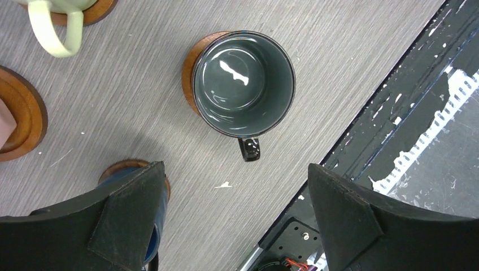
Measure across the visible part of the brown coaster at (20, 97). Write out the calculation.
Real size ≈ 8.6 cm
Edge pixels: (23, 78), (23, 154)
Apparent size = 154 - 78 = 76 px
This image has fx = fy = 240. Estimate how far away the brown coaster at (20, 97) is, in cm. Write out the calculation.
Depth = focal length · real size / apparent size = 240 · 8.6 / 76 = 27.2 cm
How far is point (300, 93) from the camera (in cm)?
31.7
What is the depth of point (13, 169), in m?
0.289
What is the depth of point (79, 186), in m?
0.308
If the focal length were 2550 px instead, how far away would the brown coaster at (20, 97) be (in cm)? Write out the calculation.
Depth = focal length · real size / apparent size = 2550 · 8.6 / 76 = 288.6 cm
